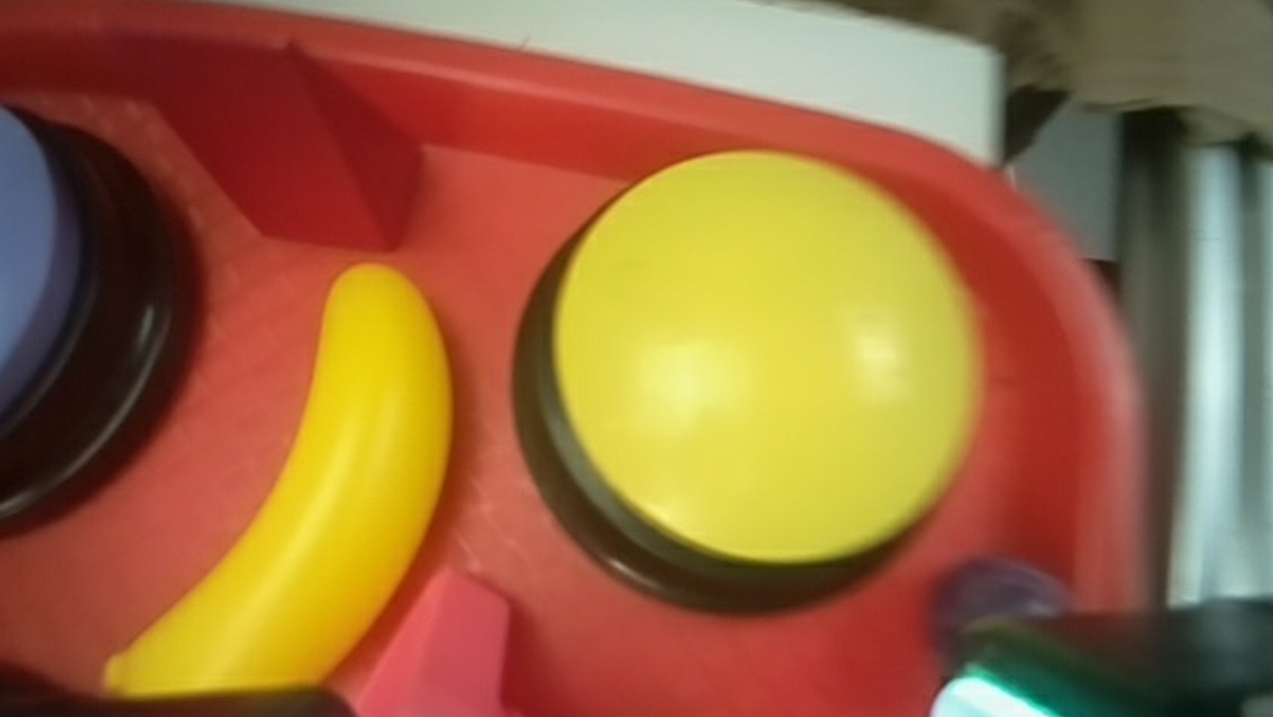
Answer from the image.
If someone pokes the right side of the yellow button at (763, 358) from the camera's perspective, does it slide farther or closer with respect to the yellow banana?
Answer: closer
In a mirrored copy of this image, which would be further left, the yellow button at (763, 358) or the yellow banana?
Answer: the yellow button
